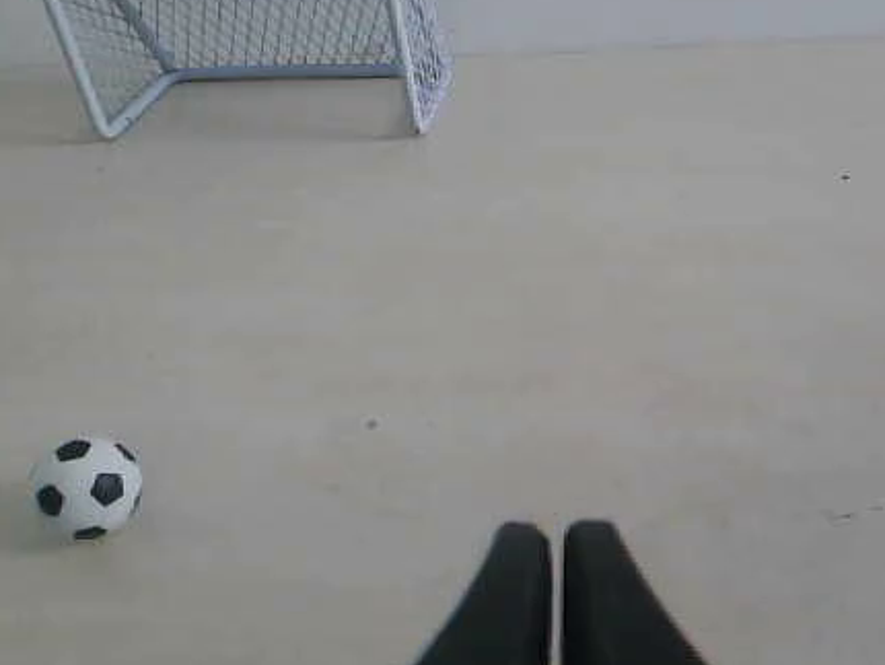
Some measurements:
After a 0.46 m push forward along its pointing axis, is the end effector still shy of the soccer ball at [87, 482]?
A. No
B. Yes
A
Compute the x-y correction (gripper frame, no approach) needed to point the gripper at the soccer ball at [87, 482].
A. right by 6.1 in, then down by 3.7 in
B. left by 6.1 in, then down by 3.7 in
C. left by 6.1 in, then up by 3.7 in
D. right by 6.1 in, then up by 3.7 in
B
